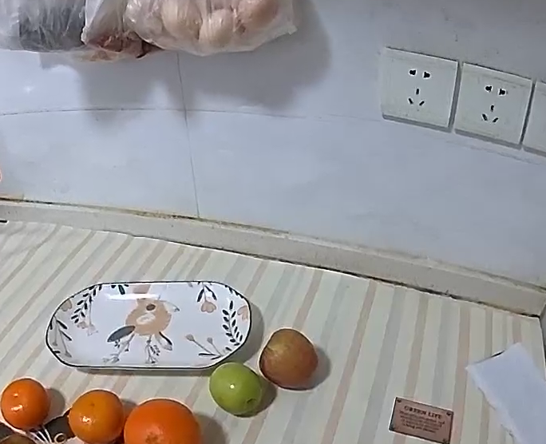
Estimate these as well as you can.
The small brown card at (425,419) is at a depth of 521 millimetres.
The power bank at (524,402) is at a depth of 522 millimetres.
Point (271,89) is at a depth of 627 millimetres.
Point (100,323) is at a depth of 642 millimetres.
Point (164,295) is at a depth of 676 millimetres.
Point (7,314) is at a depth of 671 millimetres.
